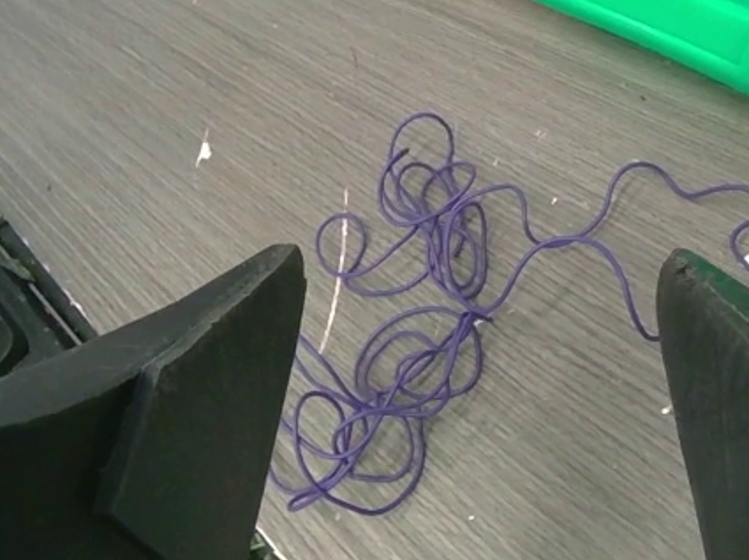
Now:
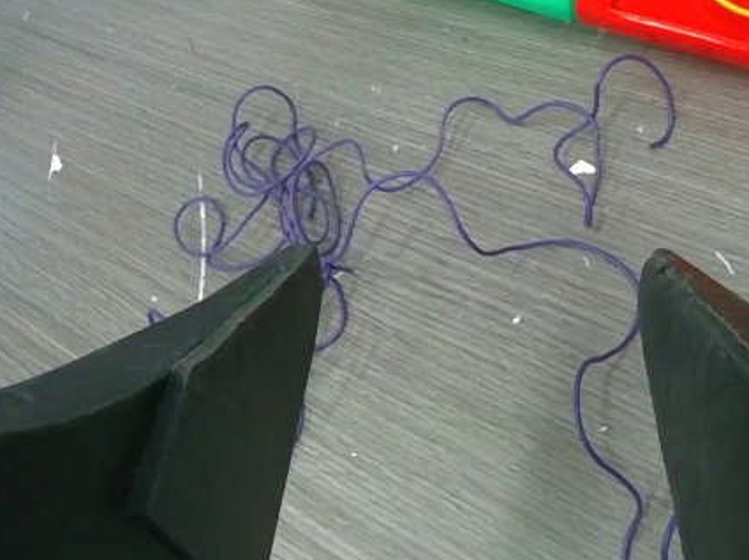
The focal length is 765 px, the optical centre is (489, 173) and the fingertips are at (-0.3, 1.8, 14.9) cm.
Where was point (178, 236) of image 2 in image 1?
[319, 250]
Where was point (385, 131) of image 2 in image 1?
[545, 180]
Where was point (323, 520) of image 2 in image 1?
out of view
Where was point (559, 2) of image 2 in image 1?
out of view
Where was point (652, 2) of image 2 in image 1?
out of view
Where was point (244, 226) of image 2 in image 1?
[390, 254]
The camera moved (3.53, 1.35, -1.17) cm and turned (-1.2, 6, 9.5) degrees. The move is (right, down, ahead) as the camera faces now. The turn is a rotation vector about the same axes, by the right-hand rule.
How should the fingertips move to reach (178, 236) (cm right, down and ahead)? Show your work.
In image 1: (319, 250)
Lens distortion: small
Corrected for the turn = (319, 250) rotated by (1.2, -6, -9.5) degrees = (248, 270)
Shift in x = 248 - 178 = 70 px
Pixels from centre = 248 - 489 = -241 px
Depth = (focal length × move right - pixels from centre × move ahead) / shift = (765 × 3.53 - (-241) × (-1.17)) / 70 = (2700.45 - 281.97) / 70 = 2418.48 / 70 = 34.5 cm
Right of the camera = (x - centre x) × depth / focal length = (178 - 489) × 34.5 / 765 = -14.0 cm
Down from the camera = (y - centre y) × depth / focal length = (236 - 173) × 34.5 / 765 = 2.8 cm
From the fingertips = (right, down, depth) - fingertips = (-14.0, 2.8, 34.5) - (-0.3, 1.8, 14.9) = (-13.7, 1.0, 19.6) cm
Would the fingertips close on that exact spot? no
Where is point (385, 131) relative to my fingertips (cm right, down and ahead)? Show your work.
In image 1: (545, 180)
Lens distortion: small
Corrected for the turn = (545, 180) rotated by (1.2, -6, -9.5) degrees = (464, 161)
Shift in x = 464 - 385 = 79 px
Pixels from centre = 464 - 489 = -25 px
Depth = (focal length × move right - pixels from centre × move ahead) / shift = (765 × 3.53 - (-25) × (-1.17)) / 79 = (2700.45 - 29.25) / 79 = 2671.2 / 79 = 33.8 cm
Right of the camera = (x - centre x) × depth / focal length = (385 - 489) × 33.8 / 765 = -4.6 cm
Down from the camera = (y - centre y) × depth / focal length = (131 - 173) × 33.8 / 765 = -1.9 cm
From the fingertips = (right, down, depth) - fingertips = (-4.6, -1.9, 33.8) - (-0.3, 1.8, 14.9) = (-4.3, -3.7, 18.9) cm
Would the fingertips close on that exact spot? no
